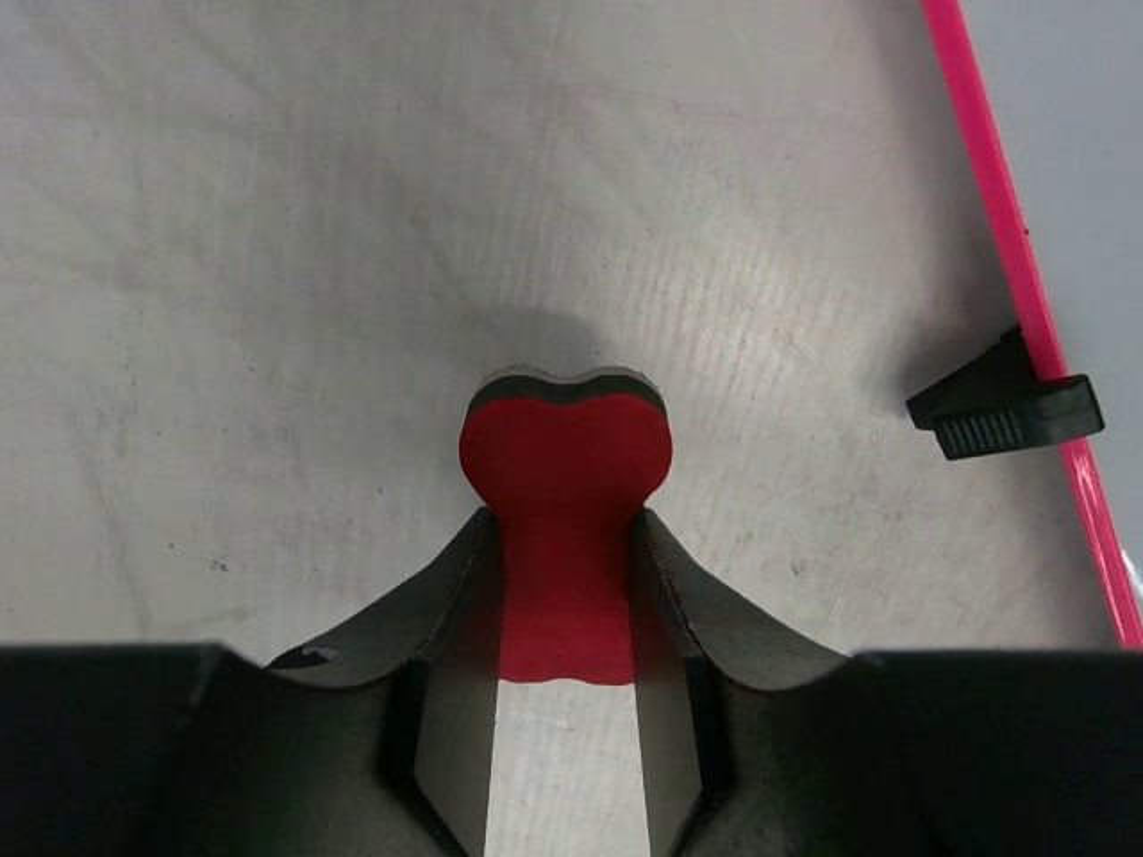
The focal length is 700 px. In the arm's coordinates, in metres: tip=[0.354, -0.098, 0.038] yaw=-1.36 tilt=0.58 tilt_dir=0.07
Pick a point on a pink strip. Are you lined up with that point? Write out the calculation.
Pink strip: pixel (986, 165)
Spot straight below the gripper: (568, 520)
Error right in the image ≈ 0.083 m
Error up in the image ≈ 0.071 m
Image right, in the arm's axes = (cos(yaw), sin(yaw)) = (cos(-1.36), sin(-1.36)) = (0.209, -0.978)
Image up, in the arm's axes = (-sin(yaw), cos(yaw)) = (0.978, 0.209)
Move = error right · image right + error up · image up = 0.083 · (0.209, -0.978) + 0.071 · (0.978, 0.209) = (0.087, -0.066) m
Target = tip + move = (0.354, -0.098) + (0.087, -0.066) = (0.441, -0.164) m
Distance to move = √(0.087² + (-0.066)²) = 0.109 m
Lined up (within 0.02 m)? 0.109 ≥ 0.02, so no
